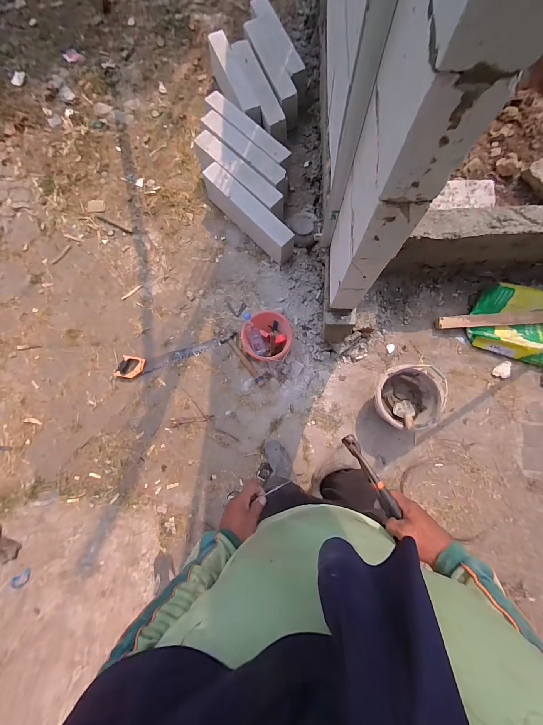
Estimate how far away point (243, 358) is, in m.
1.443
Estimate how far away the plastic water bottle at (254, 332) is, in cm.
136.3
